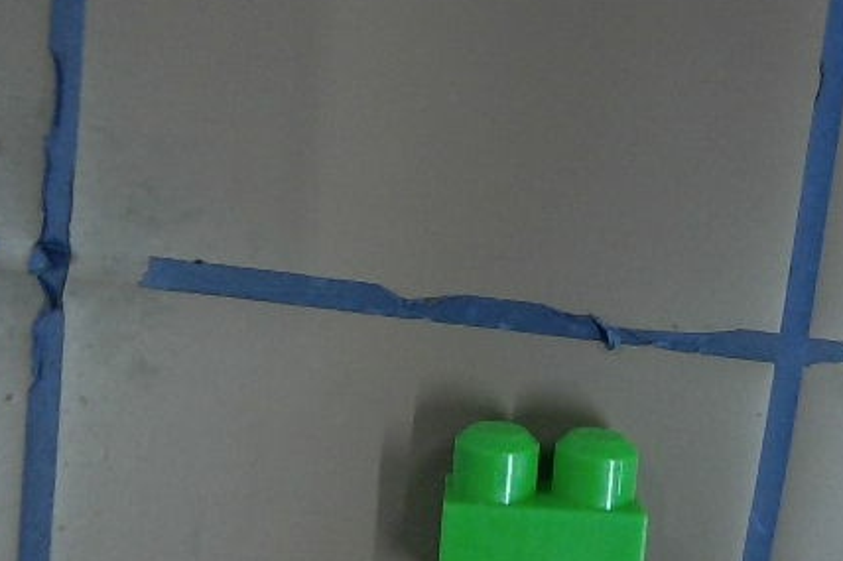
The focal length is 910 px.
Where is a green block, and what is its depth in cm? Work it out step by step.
Position in the image: (534, 558)
Edges: (444, 520), (644, 533)
Size in pixels = sqrt((644 - 444)**2 + (533 - 520)**2) = 200 px
Physical size ~ 6.1 cm
Distance from the camera = focal length * physical size / size in pixels = 910 * 6.1 / 200 = 27.8 cm
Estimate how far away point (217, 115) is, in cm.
28.3
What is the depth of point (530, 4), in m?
0.285
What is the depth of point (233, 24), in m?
0.279
